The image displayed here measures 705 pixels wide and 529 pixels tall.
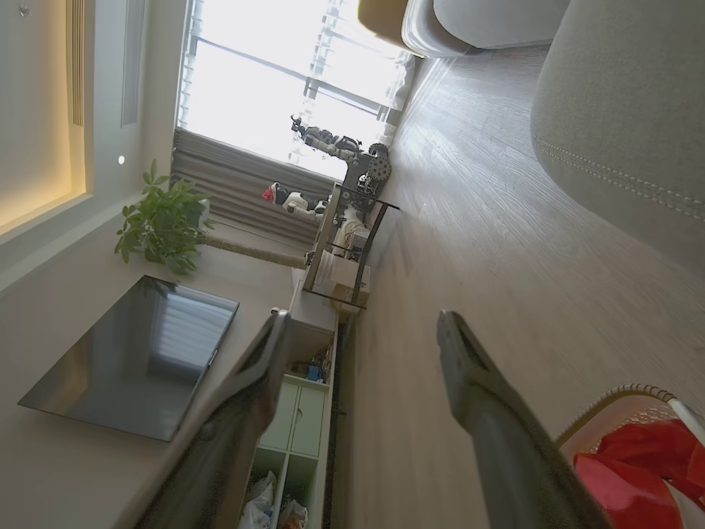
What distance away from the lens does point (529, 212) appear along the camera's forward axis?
3.158 feet

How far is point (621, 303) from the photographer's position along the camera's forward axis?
1.984 ft

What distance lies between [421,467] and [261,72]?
393.4 centimetres

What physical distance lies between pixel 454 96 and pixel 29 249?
335.9 centimetres

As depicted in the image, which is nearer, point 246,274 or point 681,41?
point 681,41

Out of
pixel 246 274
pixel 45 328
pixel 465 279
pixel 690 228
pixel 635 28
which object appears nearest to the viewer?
pixel 690 228

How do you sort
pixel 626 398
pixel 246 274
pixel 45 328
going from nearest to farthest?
pixel 626 398
pixel 45 328
pixel 246 274

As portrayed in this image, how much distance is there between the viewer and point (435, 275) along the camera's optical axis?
1513 millimetres

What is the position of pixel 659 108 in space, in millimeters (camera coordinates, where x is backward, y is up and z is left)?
(-203, 91, -178)

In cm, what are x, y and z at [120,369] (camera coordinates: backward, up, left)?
(-223.4, -63.8, 141.2)

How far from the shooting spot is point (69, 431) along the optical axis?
78.38 inches

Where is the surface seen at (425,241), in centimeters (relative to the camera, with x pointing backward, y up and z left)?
(-179.2, 11.2, -35.9)

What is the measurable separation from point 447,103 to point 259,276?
2.250 metres

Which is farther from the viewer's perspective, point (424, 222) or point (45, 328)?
point (45, 328)

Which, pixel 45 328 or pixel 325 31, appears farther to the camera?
pixel 325 31

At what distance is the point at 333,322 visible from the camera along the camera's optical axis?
103.57 inches

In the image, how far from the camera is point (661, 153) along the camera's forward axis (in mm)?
202

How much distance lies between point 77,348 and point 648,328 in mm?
2826

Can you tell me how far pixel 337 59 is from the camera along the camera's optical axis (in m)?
3.699

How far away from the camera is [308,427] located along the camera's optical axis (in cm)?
187.2

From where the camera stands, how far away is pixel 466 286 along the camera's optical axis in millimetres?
1202

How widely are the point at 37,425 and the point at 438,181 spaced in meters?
2.511

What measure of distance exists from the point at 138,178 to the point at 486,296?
14.353 feet
